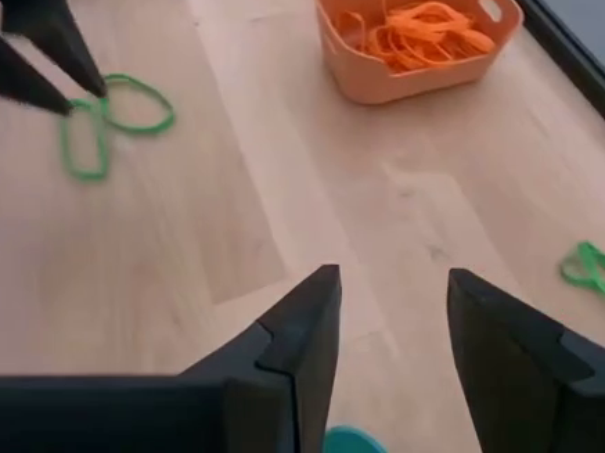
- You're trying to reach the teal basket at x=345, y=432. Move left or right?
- Horizontally, the teal basket at x=345, y=432 is offset from the gripper to the left.
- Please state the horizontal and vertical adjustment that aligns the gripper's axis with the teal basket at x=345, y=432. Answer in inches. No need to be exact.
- The in-plane displacement from the gripper axis to the teal basket at x=345, y=432 amounts to 1 inch left and 4 inches down.
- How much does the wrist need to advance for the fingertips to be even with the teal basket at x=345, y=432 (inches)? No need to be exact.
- The gripper's remaining advance to be level with the teal basket at x=345, y=432 is 2 inches.
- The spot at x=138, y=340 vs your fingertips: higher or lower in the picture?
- The spot at x=138, y=340 is lower in the picture.
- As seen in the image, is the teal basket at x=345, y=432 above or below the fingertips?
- The teal basket at x=345, y=432 appears below the fingertips in the image.
